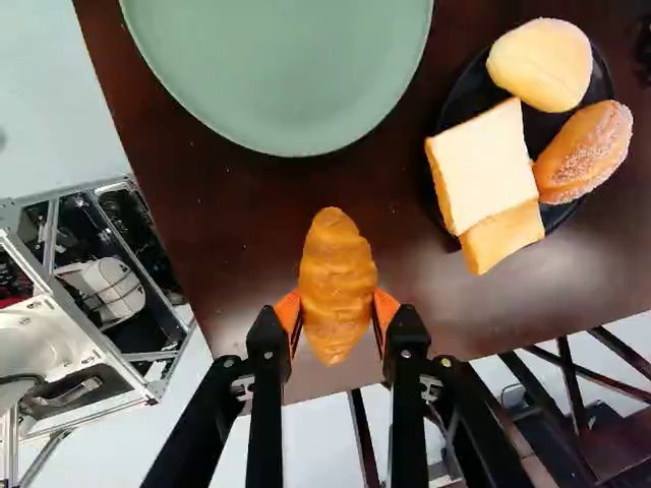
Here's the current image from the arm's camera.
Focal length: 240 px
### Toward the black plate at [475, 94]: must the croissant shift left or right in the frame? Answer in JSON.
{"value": "right"}

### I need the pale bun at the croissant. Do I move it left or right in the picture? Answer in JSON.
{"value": "left"}

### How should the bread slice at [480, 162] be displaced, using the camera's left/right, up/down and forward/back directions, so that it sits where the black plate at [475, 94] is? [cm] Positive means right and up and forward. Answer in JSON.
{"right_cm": -0.1, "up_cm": 7.6, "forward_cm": 0.6}

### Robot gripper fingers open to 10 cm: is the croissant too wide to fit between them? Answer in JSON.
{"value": false}

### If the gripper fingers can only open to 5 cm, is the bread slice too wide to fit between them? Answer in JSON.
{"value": true}

